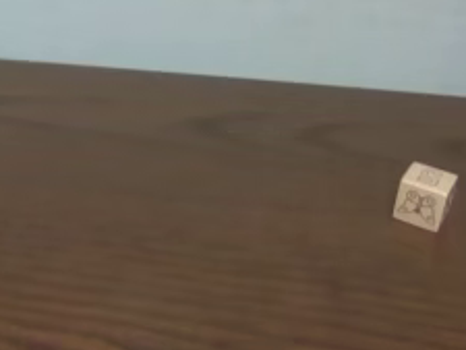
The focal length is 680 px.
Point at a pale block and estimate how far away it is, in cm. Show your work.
Position in the image: (423, 199)
Edges: (414, 225), (433, 168)
Span in the image = sqrt((433 - 414)^2 + (225 - 168)^2) = 60 px
Actual span: about 3.8 cm
Depth = focal length * actual span / span in the image = 680 * 3.8 / 60 = 43.1 cm
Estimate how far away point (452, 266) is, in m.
0.403
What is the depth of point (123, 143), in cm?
50.3
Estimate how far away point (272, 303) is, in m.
0.364
